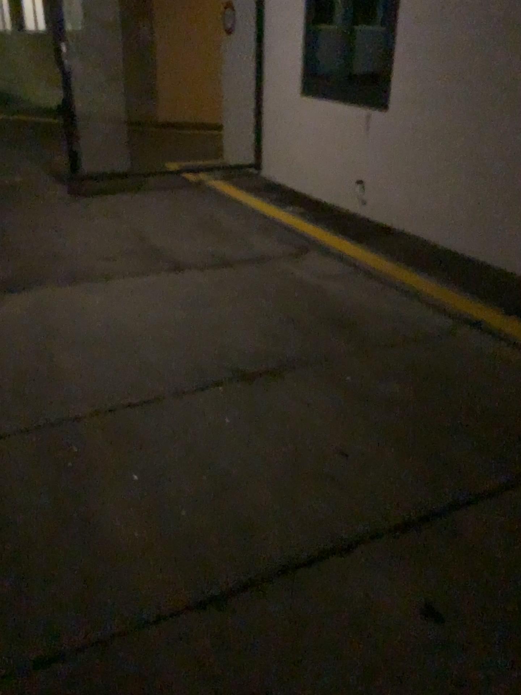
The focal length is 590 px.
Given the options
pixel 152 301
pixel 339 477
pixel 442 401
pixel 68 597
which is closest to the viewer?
pixel 68 597

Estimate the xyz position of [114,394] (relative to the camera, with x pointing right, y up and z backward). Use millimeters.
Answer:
(-680, -251, -2738)

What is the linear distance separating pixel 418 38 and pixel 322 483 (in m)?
3.84

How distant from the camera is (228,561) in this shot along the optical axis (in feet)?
5.90

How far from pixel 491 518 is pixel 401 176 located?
11.7 ft

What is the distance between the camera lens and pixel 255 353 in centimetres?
315

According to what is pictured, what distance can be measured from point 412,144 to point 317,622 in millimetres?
4067

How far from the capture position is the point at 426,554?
1834 mm

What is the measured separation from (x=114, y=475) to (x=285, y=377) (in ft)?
3.35

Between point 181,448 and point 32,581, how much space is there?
0.77 m

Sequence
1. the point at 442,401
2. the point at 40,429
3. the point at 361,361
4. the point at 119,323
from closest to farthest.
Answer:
the point at 40,429
the point at 442,401
the point at 361,361
the point at 119,323

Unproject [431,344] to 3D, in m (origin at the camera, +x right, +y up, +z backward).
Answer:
(0.95, -0.03, -3.25)

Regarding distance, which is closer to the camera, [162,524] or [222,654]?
[222,654]

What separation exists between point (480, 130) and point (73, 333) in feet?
10.1

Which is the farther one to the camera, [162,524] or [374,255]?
[374,255]

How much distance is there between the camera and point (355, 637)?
156cm

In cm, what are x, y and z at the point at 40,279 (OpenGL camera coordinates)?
(-160, 44, -429)

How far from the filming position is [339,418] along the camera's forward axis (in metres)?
2.55

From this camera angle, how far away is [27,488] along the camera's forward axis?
2117mm

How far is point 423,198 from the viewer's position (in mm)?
4750

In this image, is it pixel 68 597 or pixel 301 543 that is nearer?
pixel 68 597

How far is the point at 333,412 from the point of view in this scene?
2.59m

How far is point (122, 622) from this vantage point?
5.26 feet
